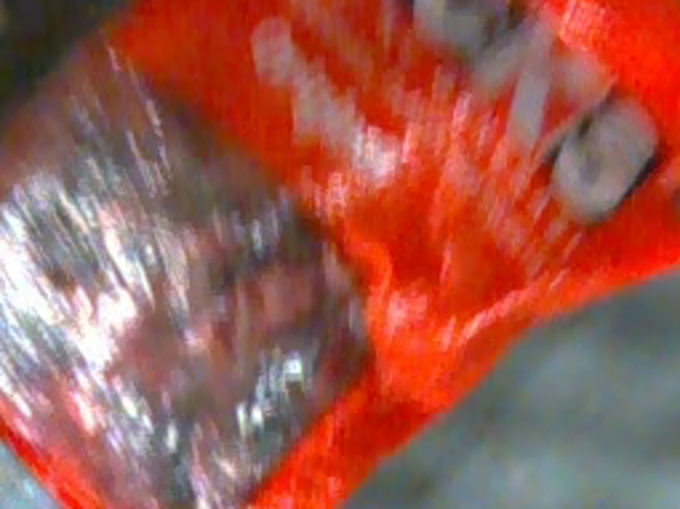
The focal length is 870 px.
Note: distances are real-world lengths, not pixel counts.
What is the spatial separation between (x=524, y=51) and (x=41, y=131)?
0.277 feet

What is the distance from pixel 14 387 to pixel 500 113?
4.22 inches

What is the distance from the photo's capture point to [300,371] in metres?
0.16

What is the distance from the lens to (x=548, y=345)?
172 mm

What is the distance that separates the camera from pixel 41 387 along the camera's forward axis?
0.17 meters

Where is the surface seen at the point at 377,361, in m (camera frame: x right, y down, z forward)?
(0.007, 0.019, 0.151)

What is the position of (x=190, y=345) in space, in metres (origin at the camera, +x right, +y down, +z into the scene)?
(-0.026, 0.016, 0.161)

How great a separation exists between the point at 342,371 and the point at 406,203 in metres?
0.03

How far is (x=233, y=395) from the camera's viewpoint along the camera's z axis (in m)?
0.16

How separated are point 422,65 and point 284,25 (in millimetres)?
23

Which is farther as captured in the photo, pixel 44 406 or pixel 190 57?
pixel 44 406

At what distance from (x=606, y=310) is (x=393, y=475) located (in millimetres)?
61

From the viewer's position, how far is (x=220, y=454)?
0.17 m

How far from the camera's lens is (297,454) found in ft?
0.53

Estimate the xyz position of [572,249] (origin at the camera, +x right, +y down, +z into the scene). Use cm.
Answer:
(3.7, -0.1, 13.3)

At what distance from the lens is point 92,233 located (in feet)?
0.53

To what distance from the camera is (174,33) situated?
0.485ft

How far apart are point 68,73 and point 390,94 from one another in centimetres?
5.6

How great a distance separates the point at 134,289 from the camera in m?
0.16

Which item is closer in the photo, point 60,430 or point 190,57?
point 190,57

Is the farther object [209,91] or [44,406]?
[44,406]
